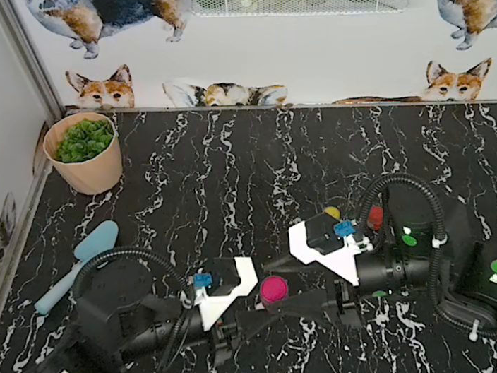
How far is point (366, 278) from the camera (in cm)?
56.1
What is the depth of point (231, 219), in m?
1.05
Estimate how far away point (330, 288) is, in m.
0.55
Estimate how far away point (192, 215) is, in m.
1.06
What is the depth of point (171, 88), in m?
1.26
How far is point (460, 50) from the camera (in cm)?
118.2
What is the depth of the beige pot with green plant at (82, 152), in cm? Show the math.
Endpoints: (76, 109), (88, 195)
Actual span ≈ 17.6 cm
Span in the image = √((88 − 76)² + (195 − 109)²) = 87 px
Focal length ≈ 530 px
Depth = focal length × actual span ÷ span in the image = 530 × 17.6 ÷ 87 = 107.2 cm
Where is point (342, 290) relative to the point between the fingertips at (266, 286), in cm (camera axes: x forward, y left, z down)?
-5.2, -8.1, -0.9
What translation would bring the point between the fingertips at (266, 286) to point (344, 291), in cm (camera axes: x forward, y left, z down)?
-5.4, -8.4, -0.8
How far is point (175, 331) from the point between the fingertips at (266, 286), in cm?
11.1
